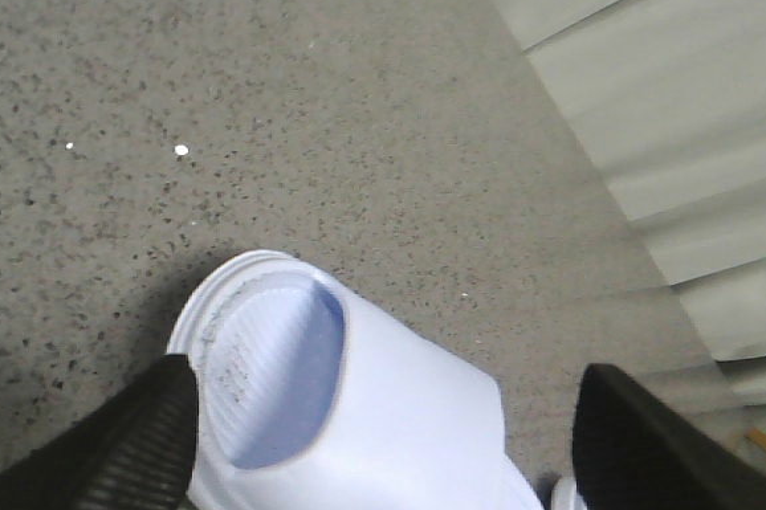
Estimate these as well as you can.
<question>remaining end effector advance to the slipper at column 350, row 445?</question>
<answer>Something like 0.064 m.</answer>
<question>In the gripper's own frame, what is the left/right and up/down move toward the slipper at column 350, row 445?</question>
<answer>Go 0.012 m left and 0.061 m down.</answer>
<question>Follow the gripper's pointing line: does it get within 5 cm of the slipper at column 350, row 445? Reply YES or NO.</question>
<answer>NO.</answer>
